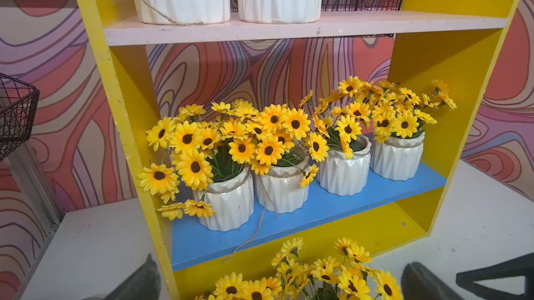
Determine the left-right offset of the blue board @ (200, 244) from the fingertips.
Approximately 11.0 cm left.

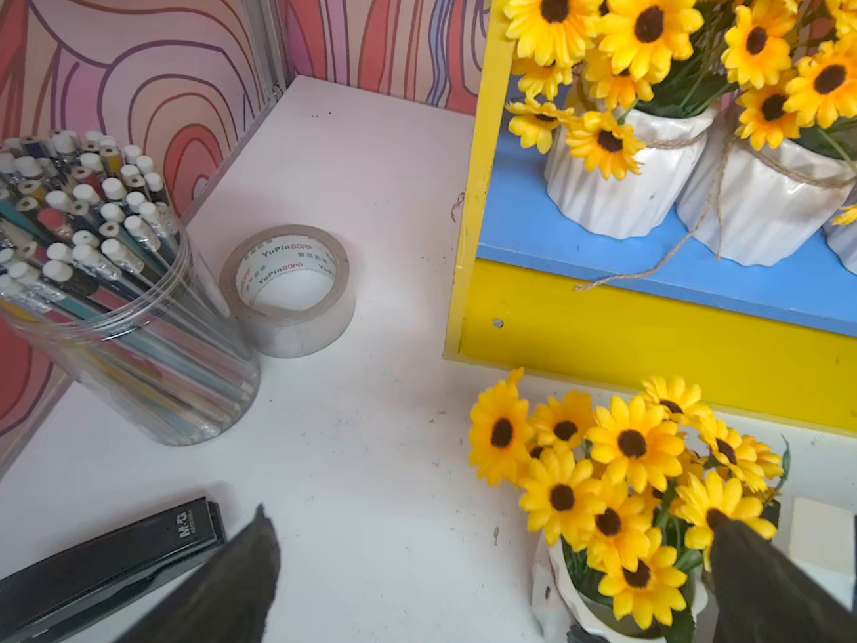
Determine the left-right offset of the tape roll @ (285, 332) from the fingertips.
Approximately 15.7 cm left.

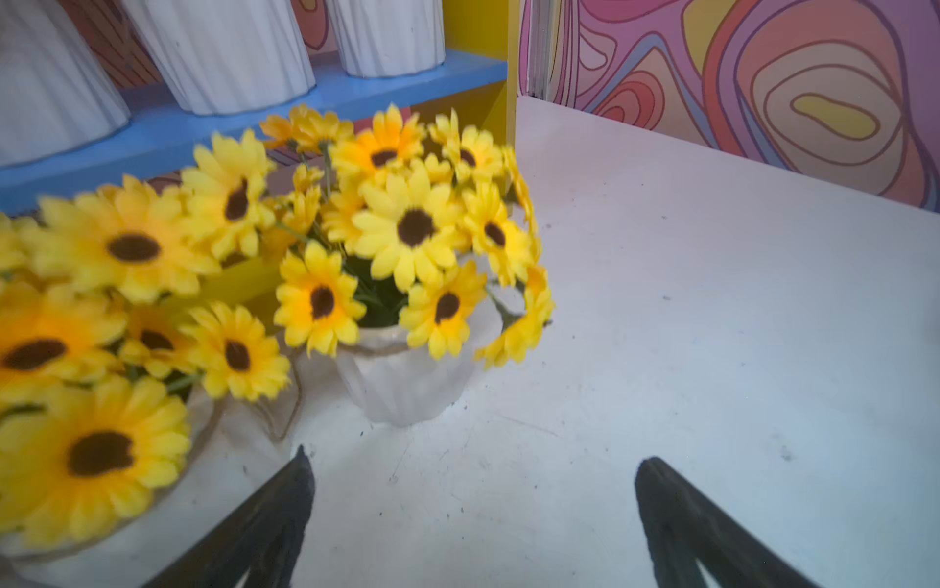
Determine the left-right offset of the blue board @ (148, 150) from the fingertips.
Approximately 17.6 cm left.

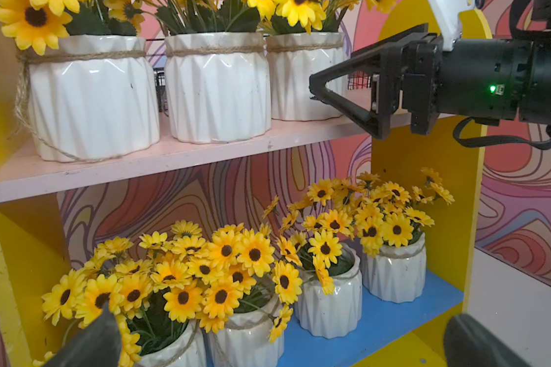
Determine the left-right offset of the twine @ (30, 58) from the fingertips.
Approximately 16.6 cm left.

